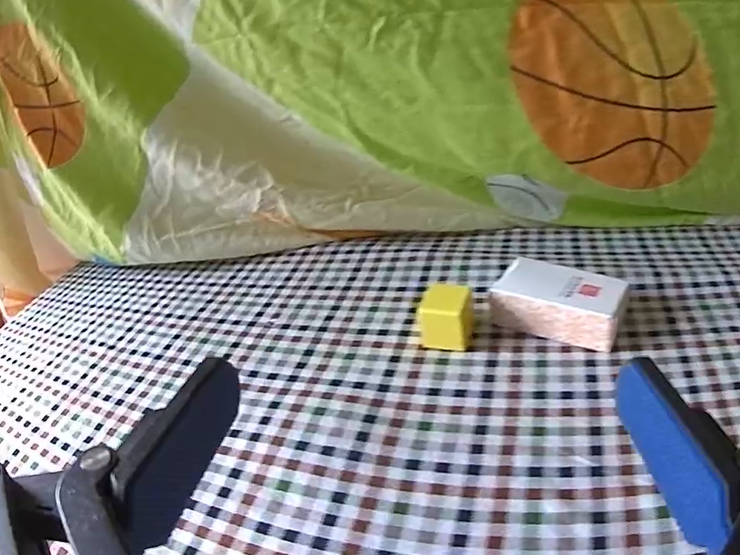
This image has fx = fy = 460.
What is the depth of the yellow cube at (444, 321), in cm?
26.9
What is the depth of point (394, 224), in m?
0.381
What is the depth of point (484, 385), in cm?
23.1
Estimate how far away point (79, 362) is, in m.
0.266
